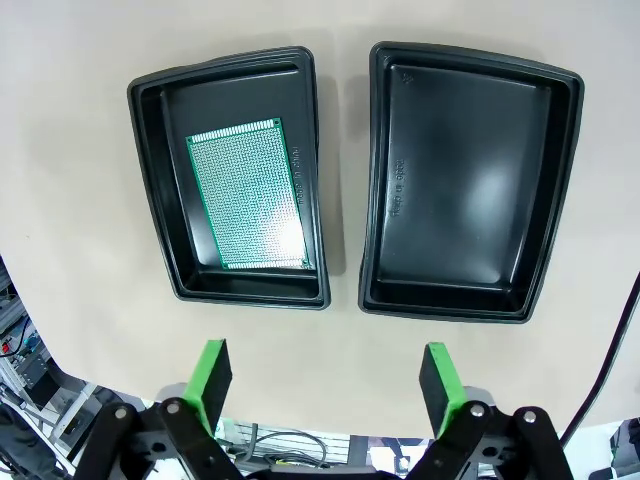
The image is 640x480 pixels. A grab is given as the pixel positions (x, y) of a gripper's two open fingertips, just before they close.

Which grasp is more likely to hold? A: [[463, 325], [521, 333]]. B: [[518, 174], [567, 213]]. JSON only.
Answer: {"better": "B", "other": "misses"}

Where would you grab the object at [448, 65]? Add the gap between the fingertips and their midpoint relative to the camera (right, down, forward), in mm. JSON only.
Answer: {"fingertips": [[343, 192], [411, 201]], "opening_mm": 49, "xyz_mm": [41, -38, 250]}

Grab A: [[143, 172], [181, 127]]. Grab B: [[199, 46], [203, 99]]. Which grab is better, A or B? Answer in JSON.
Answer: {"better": "B", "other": "off_balance"}

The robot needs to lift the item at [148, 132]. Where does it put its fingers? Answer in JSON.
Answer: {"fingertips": [[282, 171], [356, 135]]}

